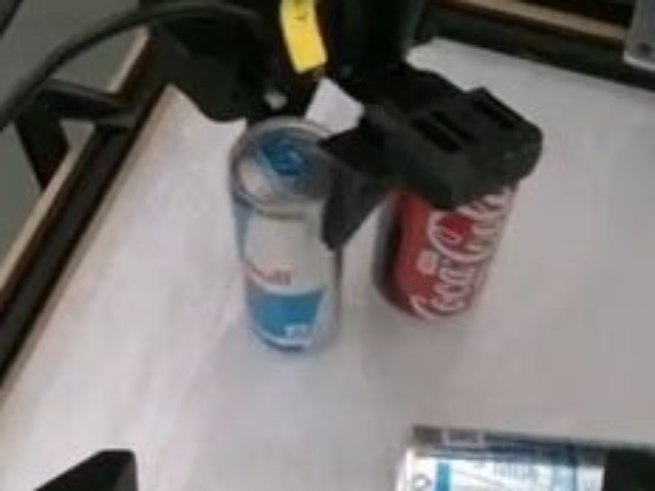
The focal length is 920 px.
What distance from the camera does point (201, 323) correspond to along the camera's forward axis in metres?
0.512

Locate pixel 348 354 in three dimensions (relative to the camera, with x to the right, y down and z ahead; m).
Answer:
(0.011, 0.061, 0.505)

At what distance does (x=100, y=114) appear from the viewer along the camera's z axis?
56.8 centimetres

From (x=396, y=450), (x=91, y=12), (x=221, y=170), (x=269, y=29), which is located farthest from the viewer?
(x=91, y=12)

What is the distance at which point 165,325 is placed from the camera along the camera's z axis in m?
0.510

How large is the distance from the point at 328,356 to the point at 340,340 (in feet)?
0.041

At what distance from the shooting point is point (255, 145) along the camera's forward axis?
41.4cm

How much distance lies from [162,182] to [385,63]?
24.1 centimetres

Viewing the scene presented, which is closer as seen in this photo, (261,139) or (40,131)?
(261,139)

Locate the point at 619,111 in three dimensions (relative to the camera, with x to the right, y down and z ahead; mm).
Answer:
(188, -85, 610)

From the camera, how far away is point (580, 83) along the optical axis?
62.1 centimetres

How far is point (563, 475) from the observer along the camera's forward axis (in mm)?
415

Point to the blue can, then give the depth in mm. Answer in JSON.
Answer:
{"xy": [283, 238], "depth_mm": 409}

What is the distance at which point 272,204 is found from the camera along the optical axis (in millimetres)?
398

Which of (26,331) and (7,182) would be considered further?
(7,182)

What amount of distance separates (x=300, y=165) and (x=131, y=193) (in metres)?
0.188

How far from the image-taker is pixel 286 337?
481 millimetres

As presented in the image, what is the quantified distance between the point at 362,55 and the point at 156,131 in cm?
26.5
